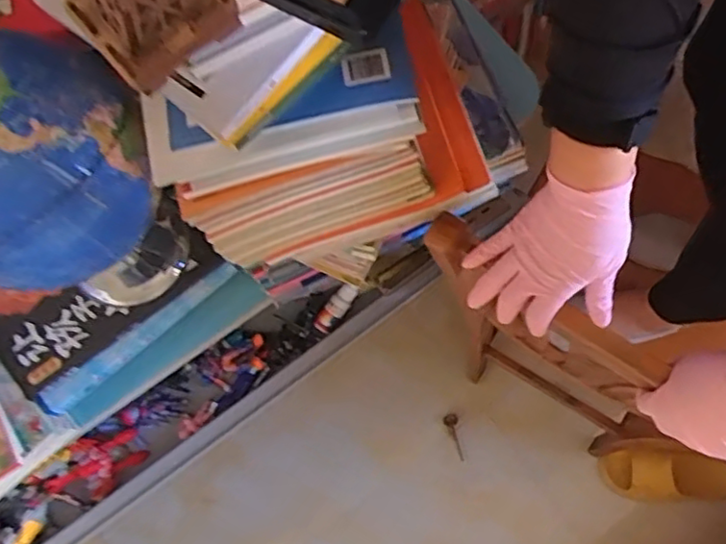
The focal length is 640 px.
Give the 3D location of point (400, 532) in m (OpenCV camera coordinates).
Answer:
(0.080, 0.533, 1.276)

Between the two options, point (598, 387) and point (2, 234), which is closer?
point (2, 234)

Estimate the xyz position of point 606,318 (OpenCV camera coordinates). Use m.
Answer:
(0.202, 0.038, 0.509)

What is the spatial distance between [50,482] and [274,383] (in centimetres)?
26.9

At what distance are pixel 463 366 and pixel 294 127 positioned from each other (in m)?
0.975

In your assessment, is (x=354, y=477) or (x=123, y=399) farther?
(x=354, y=477)

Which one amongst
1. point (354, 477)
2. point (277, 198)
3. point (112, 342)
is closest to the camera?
point (277, 198)

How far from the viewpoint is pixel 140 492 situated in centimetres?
72.4

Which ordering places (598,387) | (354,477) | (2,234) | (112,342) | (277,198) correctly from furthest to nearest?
(354,477)
(598,387)
(112,342)
(277,198)
(2,234)

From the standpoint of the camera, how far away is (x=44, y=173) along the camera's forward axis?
468mm

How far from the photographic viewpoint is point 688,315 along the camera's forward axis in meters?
0.754

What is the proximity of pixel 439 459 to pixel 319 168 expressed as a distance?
0.958 m

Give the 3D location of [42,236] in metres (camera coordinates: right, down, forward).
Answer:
(-0.221, -0.023, 0.485)

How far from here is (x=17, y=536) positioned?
729 mm

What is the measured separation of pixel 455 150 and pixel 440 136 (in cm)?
1.8

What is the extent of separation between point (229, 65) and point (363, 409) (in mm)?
1022

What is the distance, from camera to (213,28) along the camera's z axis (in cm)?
31.4

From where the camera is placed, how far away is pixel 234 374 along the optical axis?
0.782 m

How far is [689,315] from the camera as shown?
0.744 meters

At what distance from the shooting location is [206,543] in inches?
48.69

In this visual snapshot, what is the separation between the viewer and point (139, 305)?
66.9cm

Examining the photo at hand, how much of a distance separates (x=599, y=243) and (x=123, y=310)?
0.467 metres

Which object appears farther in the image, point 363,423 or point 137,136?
point 363,423
